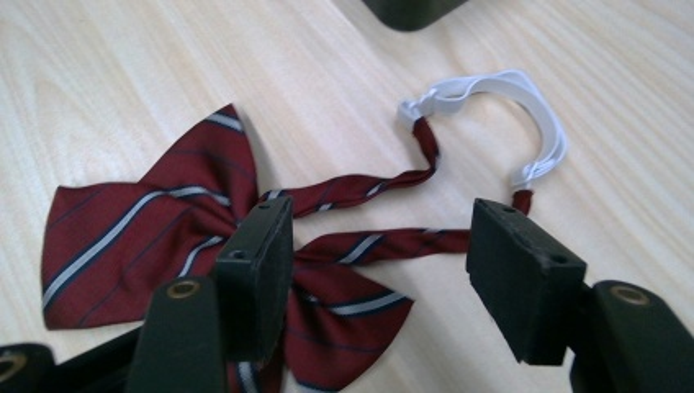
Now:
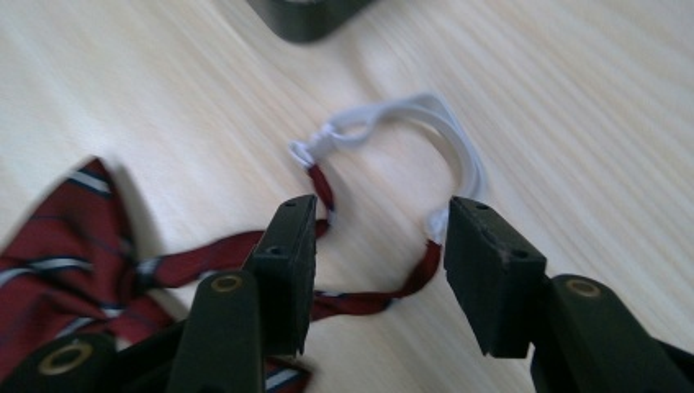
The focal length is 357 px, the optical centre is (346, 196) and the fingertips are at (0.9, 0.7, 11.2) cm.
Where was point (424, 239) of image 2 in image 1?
[510, 192]
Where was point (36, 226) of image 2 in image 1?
[174, 159]
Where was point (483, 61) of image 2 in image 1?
[556, 52]
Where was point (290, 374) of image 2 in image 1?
[396, 297]
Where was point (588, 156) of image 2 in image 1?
[650, 133]
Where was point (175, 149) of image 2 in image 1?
[295, 105]
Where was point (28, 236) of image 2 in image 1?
[166, 167]
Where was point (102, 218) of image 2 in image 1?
[235, 154]
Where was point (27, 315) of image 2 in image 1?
[162, 234]
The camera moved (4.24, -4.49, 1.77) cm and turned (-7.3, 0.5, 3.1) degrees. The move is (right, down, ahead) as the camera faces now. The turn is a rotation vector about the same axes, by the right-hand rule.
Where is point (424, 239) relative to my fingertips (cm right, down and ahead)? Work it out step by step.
Same point in image 1: (510, 192)
Lens distortion: small
With the camera's turn undone = (510, 192) rotated by (7.3, -0.5, -3.1) degrees = (506, 137)
Shift in y = 137 - 239 = -102 px
Pixels from centre = 137 - 196 = -59 px
Depth = (focal length · move down - pixels from centre · move ahead) / shift = (357 · (-4.49) - (-59) · 1.77) / (-102) = (-1602.93 - (-104.43)) / (-102) = -1498.5 / (-102) = 14.7 cm
Right of the camera = (x - centre x) · depth / focal length = (424 - 346) · 14.7 / 357 = 3.2 cm
Down from the camera = (y - centre y) · depth / focal length = (239 - 196) · 14.7 / 357 = 1.8 cm
From the fingertips = (right, down, depth) - fingertips = (3.2, 1.8, 14.7) - (0.9, 0.7, 11.2) = (2.3, 1.1, 3.5) cm
Between the fingers? no
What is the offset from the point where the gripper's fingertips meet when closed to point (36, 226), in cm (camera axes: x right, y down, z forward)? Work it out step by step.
Same point in image 1: (174, 159)
Lens distortion: small
With the camera's turn undone = (174, 159) rotated by (7.3, -0.5, -3.1) degrees = (164, 122)
Shift in x = 164 - 36 = 128 px
Pixels from centre = 164 - 346 = -182 px
Depth = (focal length · move right - pixels from centre · move ahead) / shift = (357 · 4.24 - (-182) · 1.77) / 128 = (1513.68 - (-322.14)) / 128 = 1835.82 / 128 = 14.3 cm
Right of the camera = (x - centre x) · depth / focal length = (36 - 346) · 14.3 / 357 = -12.4 cm
Down from the camera = (y - centre y) · depth / focal length = (226 - 196) · 14.3 / 357 = 1.2 cm
From the fingertips = (right, down, depth) - fingertips = (-12.4, 1.2, 14.3) - (0.9, 0.7, 11.2) = (-13.3, 0.5, 3.1) cm
Between the fingers? no
